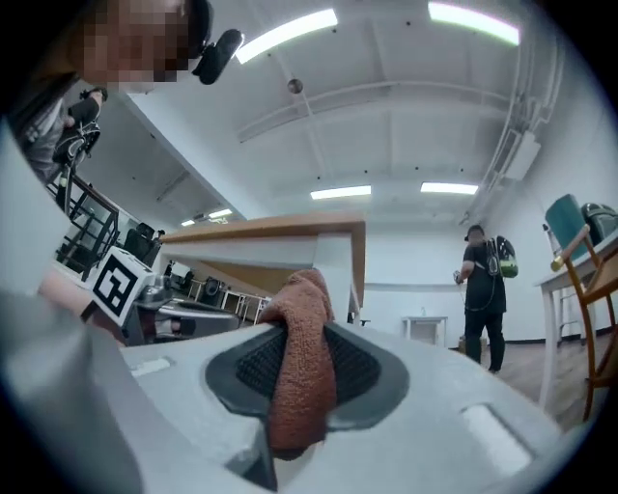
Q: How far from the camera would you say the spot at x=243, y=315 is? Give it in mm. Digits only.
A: 3801
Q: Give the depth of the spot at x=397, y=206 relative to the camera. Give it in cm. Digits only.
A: 321.9
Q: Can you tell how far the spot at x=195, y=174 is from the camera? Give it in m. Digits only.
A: 1.841
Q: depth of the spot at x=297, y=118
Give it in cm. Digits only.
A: 200.1
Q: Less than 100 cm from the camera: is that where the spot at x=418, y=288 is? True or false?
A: false
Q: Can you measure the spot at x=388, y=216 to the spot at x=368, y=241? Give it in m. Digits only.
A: 0.813
